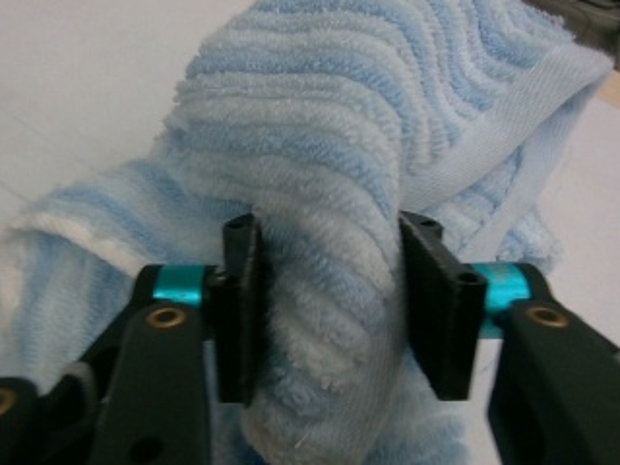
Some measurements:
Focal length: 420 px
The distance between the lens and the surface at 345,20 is 0.095 m.
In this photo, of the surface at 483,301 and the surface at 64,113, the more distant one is the surface at 64,113.
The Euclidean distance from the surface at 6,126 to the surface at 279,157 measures 0.139 m.
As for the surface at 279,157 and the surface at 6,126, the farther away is the surface at 6,126.
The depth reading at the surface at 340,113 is 0.087 m.
